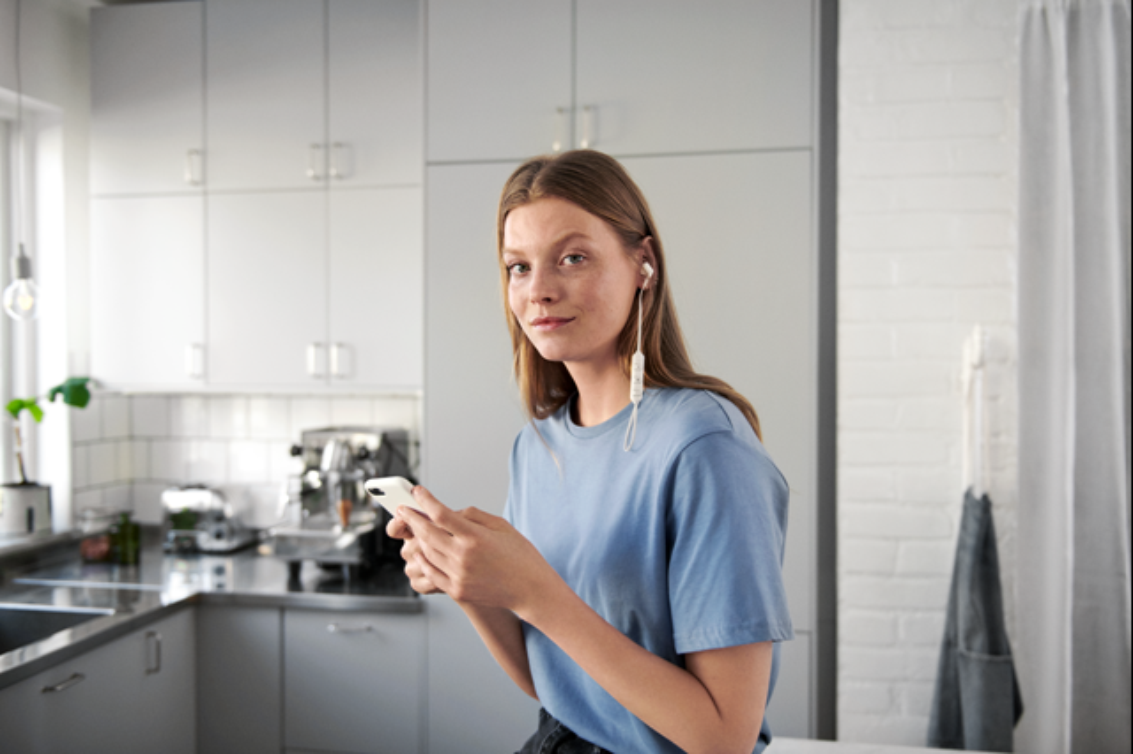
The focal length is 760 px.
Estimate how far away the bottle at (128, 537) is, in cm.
263.9
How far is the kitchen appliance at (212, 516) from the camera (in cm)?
276.4
